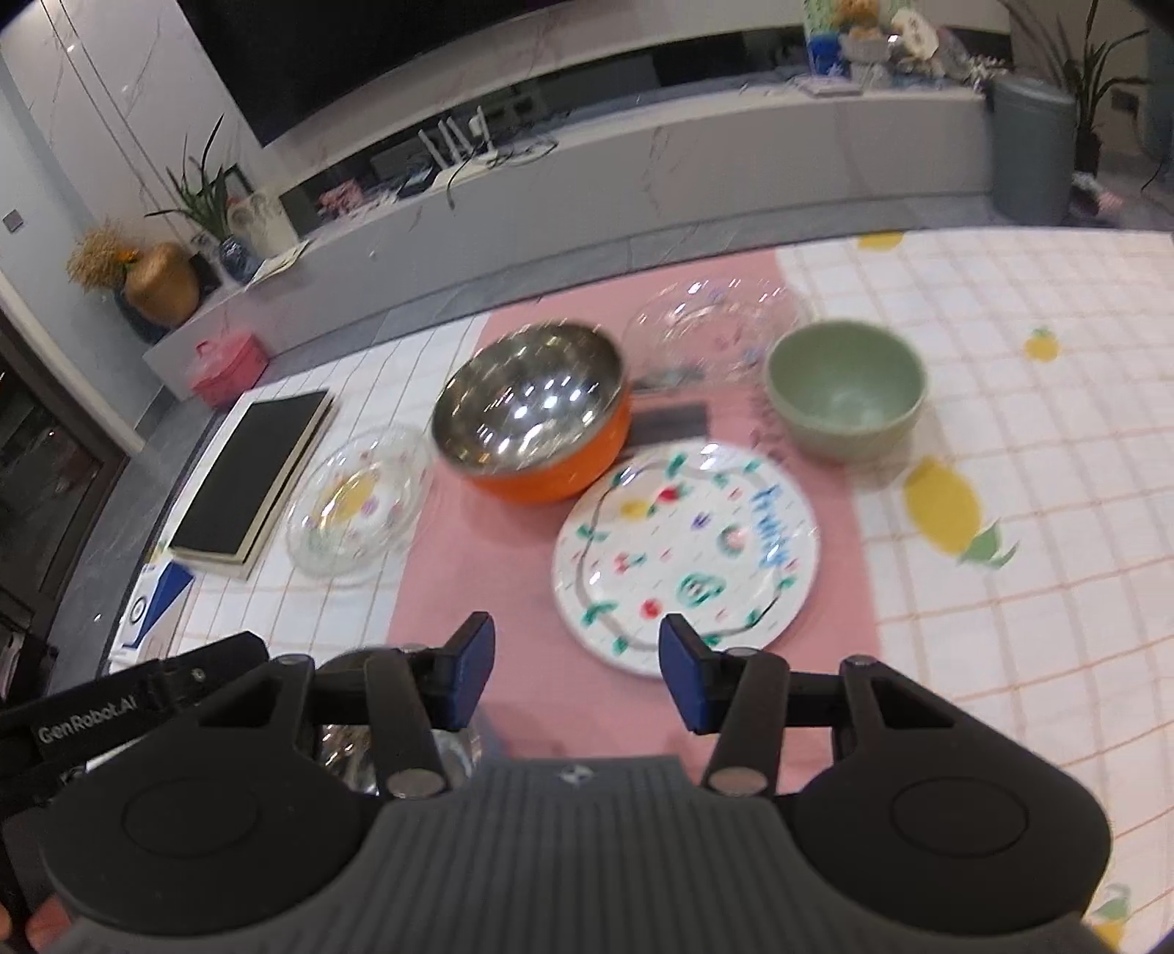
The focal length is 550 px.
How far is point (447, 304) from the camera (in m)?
1.453
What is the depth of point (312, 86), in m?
1.099
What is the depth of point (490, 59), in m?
1.154
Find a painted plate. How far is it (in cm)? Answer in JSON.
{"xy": [703, 531], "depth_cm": 29.8}
